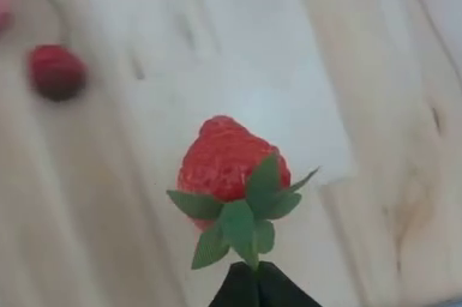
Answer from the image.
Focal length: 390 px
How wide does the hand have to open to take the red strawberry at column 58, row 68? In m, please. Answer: 0.02 metres
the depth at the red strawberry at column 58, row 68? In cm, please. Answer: 15 centimetres
